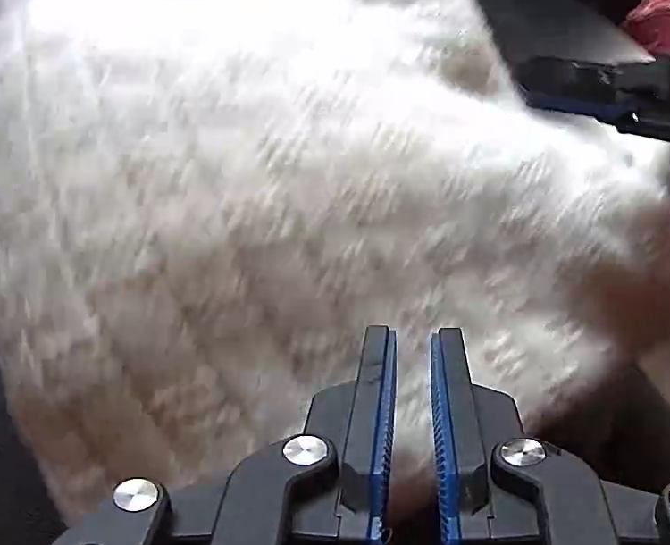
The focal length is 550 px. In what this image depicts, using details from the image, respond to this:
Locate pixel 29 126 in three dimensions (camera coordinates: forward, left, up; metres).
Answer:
(0.133, 0.086, 0.037)

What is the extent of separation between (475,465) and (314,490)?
0.94 inches

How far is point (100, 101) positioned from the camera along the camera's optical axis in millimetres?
139

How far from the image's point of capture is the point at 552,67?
0.218 m

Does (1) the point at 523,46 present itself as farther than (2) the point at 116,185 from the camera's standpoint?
Yes

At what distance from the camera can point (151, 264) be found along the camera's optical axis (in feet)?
0.407

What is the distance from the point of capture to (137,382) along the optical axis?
119 millimetres

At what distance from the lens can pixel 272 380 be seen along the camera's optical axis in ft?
0.418

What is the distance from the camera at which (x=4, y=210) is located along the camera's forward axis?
127 mm

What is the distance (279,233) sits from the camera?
5.37 inches

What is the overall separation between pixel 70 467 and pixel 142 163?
0.257ft

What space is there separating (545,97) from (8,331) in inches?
8.85

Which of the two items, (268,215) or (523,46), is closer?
(268,215)

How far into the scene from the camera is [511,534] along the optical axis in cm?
6.7

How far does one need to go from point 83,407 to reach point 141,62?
100 mm

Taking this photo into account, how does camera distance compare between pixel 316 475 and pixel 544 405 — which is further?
pixel 544 405

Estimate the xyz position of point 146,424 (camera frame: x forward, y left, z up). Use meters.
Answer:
(0.118, 0.043, -0.035)

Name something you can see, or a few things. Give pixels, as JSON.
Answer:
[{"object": "white knit garment", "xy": [269, 178]}]
